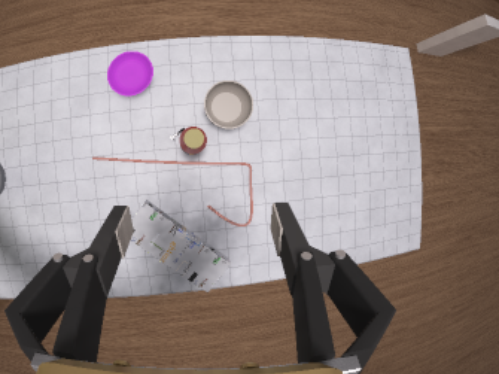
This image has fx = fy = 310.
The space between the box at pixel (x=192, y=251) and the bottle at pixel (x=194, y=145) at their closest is 12 cm.
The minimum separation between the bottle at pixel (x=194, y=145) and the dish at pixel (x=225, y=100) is 3 cm.
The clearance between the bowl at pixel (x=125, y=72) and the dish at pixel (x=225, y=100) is 11 cm.
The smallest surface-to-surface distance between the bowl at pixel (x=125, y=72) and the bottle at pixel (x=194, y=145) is 12 cm.
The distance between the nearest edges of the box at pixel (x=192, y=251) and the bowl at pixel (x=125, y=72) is 20 cm.
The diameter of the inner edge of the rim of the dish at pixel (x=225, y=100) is 9 cm.
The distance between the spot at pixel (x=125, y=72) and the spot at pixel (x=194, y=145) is 25 cm.
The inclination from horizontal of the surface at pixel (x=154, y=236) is 0 degrees.
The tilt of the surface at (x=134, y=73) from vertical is 89 degrees.
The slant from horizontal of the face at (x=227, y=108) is 0 degrees.
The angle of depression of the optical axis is 77 degrees.
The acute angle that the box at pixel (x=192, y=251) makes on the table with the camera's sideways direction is 38 degrees.
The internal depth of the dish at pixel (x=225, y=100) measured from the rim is 3 cm.
